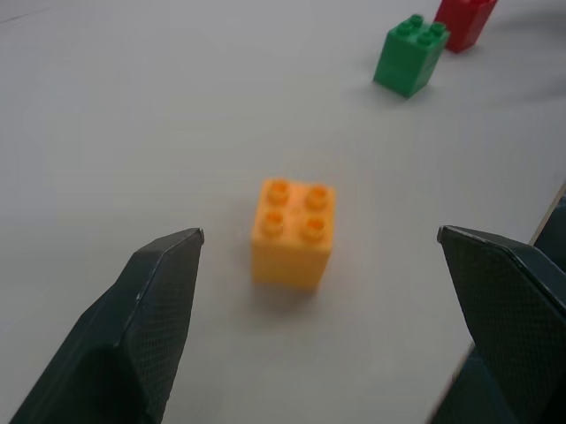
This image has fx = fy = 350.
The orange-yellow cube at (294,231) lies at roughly 13 cm from the camera.
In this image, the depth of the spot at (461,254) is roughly 9 cm.
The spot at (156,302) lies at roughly 7 cm from the camera.
